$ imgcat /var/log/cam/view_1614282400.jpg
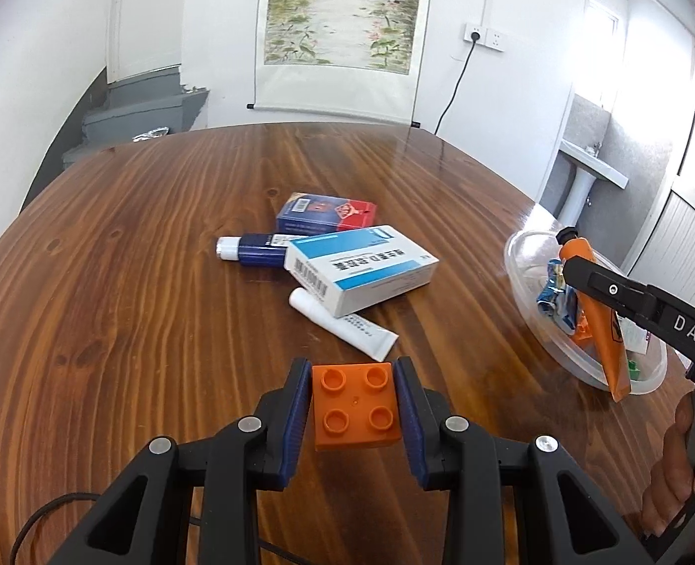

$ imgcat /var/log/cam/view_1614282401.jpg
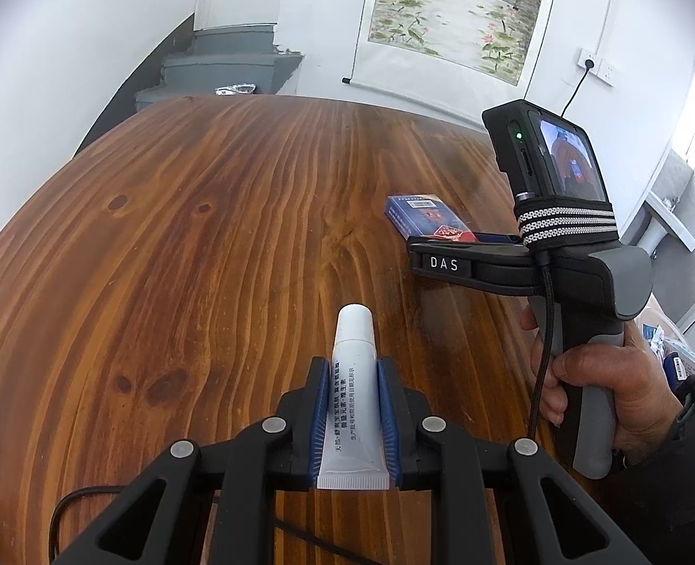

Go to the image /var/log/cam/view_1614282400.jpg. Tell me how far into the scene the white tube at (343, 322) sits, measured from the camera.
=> Around 7.8 inches.
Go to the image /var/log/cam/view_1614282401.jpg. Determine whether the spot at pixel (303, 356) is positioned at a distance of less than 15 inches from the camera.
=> Yes.
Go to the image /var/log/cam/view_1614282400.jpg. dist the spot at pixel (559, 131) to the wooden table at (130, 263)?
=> Around 58.1 inches.
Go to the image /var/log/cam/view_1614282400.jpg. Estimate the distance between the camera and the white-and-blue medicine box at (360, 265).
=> Around 8.2 inches.
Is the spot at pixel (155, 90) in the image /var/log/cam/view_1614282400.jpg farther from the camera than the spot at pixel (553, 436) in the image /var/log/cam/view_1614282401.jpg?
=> Yes.
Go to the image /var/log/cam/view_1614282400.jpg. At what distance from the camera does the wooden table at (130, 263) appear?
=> Around 9.5 inches.
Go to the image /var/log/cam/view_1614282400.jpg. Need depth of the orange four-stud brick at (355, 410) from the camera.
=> Around 3.9 inches.
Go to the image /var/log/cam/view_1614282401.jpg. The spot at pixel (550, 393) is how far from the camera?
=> Around 5.7 inches.
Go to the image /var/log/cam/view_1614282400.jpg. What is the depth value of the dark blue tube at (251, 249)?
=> Around 9.5 inches.
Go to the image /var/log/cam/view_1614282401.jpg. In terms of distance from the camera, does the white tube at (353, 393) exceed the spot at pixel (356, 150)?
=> No.
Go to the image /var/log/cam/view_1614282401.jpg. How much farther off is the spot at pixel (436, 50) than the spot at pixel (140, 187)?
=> Around 25.2 inches.
